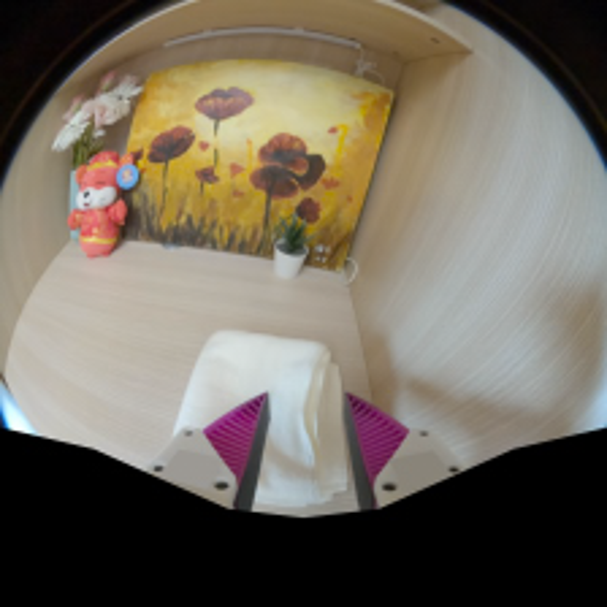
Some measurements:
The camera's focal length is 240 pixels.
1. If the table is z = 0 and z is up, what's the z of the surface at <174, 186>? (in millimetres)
It's 126 millimetres up.
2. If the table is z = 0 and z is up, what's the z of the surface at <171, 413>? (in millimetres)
It's 0 millimetres up.
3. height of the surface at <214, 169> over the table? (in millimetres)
Its height is 161 millimetres.
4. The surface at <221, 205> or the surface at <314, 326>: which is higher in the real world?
It's the surface at <221, 205>.
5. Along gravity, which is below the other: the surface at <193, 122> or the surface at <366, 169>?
It's the surface at <366, 169>.
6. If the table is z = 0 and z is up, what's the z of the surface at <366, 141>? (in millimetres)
It's 266 millimetres up.
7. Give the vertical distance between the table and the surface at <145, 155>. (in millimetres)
It's 190 millimetres up.
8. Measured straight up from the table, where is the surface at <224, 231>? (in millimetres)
Its height is 48 millimetres.
